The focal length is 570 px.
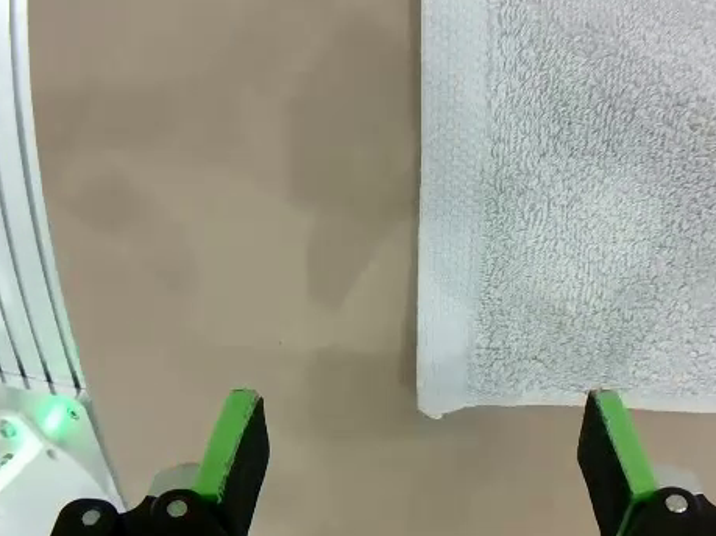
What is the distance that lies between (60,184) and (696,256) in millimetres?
200

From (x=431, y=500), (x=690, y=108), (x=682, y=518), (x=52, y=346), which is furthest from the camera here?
(x=52, y=346)

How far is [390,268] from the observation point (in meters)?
0.162

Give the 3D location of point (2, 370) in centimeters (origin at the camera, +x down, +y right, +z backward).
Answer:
(8.6, -30.4, -41.0)

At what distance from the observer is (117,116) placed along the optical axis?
6.12 inches

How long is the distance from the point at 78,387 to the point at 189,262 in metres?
0.291

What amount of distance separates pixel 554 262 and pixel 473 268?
0.92 inches

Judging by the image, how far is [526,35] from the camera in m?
0.130

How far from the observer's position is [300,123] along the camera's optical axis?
0.488ft

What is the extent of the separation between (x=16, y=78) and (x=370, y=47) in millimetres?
284

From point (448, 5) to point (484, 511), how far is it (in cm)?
17.4

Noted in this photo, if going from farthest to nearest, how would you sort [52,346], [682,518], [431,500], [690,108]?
[52,346] → [431,500] → [690,108] → [682,518]

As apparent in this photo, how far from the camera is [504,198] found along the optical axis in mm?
148

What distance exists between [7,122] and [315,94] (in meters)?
0.284

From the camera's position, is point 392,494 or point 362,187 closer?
point 362,187

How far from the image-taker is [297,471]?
0.661 feet

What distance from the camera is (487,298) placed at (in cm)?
16.1

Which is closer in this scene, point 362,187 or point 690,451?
point 362,187

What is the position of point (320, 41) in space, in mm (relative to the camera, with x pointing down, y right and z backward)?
(-59, -10, -139)

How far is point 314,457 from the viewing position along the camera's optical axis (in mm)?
197

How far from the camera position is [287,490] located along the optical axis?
0.680 ft

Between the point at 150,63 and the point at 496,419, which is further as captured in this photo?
the point at 496,419

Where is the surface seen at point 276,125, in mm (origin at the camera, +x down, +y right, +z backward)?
(-39, -22, -150)
